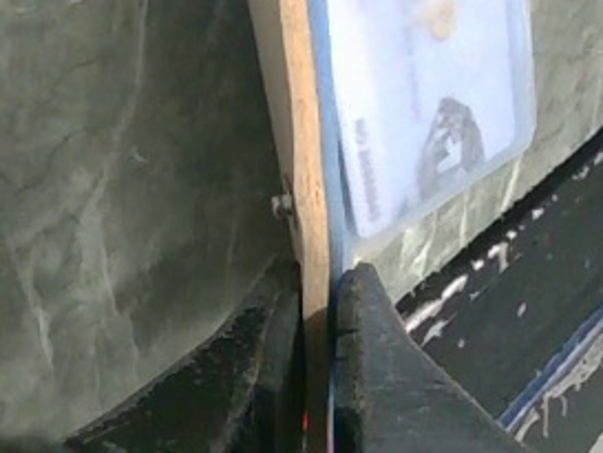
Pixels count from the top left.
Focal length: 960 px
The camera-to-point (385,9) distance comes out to 19.5 centimetres.
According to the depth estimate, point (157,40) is 16.6 centimetres from the camera.
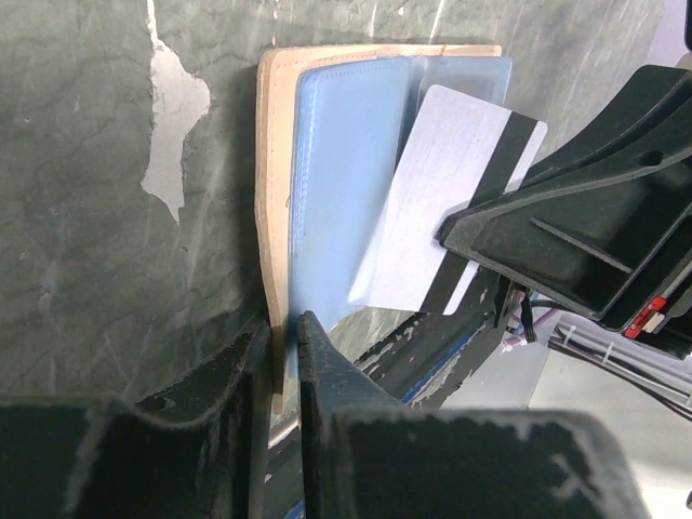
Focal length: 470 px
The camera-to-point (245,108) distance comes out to 11.8 centimetres.
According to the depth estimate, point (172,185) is 10.8 centimetres from the camera.
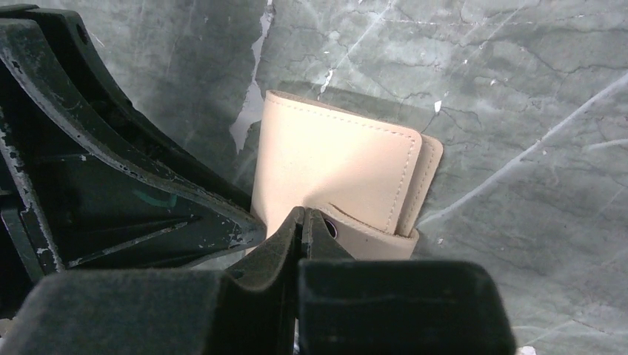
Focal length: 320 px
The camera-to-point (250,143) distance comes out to 16.9 centimetres.
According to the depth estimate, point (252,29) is 14.7 centimetres from the camera.
